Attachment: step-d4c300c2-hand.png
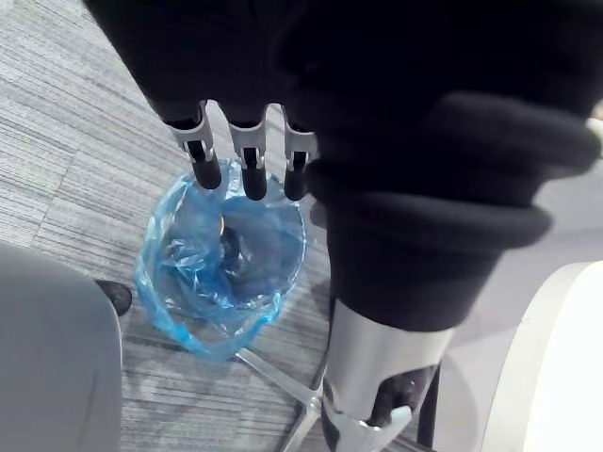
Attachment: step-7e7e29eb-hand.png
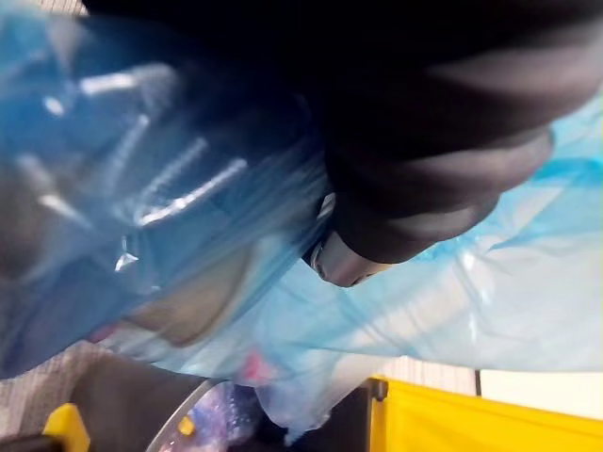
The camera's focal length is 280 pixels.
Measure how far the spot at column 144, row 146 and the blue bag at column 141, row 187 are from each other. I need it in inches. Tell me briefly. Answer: Estimated: 0.5 inches.
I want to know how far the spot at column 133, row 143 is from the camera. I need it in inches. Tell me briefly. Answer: Close to 3.1 inches.
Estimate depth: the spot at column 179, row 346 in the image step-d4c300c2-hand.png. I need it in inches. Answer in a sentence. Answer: It's 21.7 inches away.
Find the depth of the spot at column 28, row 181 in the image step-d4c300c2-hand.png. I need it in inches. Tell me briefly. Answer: Maybe 18.0 inches.
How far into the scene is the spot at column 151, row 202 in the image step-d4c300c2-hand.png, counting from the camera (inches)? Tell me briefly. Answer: Somewhere near 21.4 inches.
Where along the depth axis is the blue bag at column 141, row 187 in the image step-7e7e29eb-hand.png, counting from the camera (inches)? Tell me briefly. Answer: Depth: 3.2 inches.
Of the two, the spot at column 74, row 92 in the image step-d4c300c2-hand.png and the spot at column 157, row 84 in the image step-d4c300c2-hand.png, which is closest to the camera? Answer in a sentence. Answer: It looks like the spot at column 157, row 84 in the image step-d4c300c2-hand.png is nearer.
